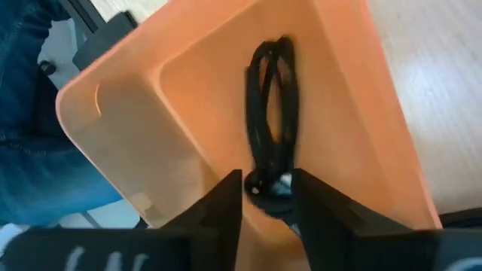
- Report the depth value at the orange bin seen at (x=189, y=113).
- 16.9 centimetres
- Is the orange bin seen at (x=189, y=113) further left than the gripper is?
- Yes
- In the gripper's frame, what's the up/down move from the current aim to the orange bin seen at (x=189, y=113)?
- 1.1 centimetres up
